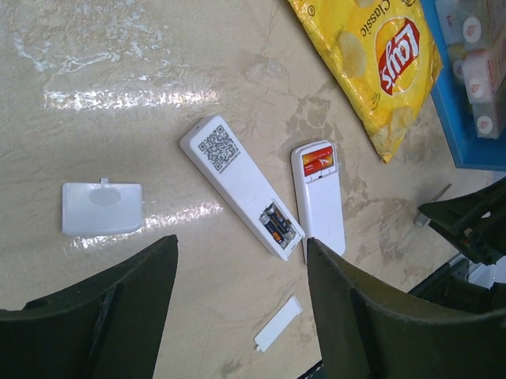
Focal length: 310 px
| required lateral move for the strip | right |
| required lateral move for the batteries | right |
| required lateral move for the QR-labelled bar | left |
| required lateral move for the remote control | right |
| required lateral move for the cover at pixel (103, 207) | left |
